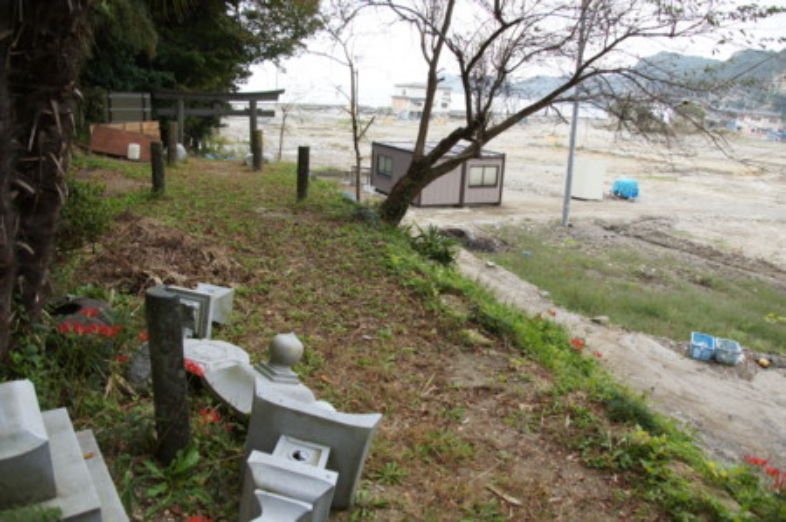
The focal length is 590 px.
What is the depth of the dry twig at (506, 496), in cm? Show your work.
Opposite edges: (485, 486), (521, 505)
True span ≈ 17.0 cm
Apparent span = √((521 - 485)² + (505 - 486)²) = 41 px
Depth = focal length × true span / apparent span = 590 × 17.0 / 41 = 244.6 cm
